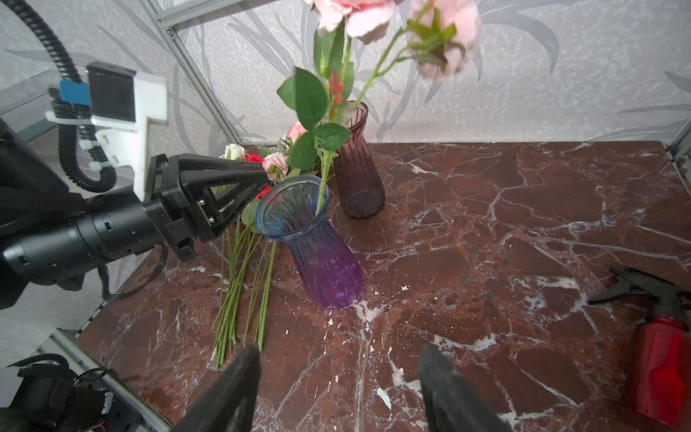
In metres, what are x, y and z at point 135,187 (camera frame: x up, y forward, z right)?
(0.023, 0.197, -0.162)

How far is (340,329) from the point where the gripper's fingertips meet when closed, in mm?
349

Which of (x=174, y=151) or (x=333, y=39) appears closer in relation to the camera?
(x=333, y=39)

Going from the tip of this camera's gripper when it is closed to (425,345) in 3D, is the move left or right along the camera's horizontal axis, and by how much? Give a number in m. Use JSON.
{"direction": "right", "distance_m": 0.136}

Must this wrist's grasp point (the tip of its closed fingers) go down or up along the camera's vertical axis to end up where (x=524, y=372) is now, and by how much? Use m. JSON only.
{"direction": "down", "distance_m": 0.140}

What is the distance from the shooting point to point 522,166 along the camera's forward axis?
0.519m

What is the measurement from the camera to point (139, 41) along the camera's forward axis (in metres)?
0.685

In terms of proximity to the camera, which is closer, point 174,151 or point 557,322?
point 557,322

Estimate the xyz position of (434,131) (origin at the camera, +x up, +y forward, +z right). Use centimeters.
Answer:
(21.5, 64.5, 26.2)

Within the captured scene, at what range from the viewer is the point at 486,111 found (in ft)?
1.878

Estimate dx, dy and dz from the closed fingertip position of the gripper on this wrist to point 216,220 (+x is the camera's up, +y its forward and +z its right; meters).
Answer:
(0.048, 0.154, -0.121)

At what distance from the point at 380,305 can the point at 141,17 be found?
3.113 feet

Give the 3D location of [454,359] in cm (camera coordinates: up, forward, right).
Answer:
(-19.1, 34.8, 16.9)

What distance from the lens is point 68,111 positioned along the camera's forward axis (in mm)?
174

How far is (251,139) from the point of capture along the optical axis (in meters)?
0.966

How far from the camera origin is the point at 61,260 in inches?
7.86

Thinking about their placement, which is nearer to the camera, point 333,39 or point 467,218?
point 333,39

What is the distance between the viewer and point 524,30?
0.452 m

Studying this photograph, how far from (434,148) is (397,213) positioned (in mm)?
219

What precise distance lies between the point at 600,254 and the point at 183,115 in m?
1.090

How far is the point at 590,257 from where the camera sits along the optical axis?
1.244 feet

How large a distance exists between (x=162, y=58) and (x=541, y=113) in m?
1.029

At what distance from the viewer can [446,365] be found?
0.256 feet

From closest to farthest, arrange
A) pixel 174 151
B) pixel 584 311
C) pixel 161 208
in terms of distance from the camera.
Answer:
1. pixel 161 208
2. pixel 584 311
3. pixel 174 151

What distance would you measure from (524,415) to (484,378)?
4.9cm

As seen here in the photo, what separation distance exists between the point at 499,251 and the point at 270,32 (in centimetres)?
71.4

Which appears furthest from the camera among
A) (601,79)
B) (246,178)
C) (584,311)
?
(601,79)
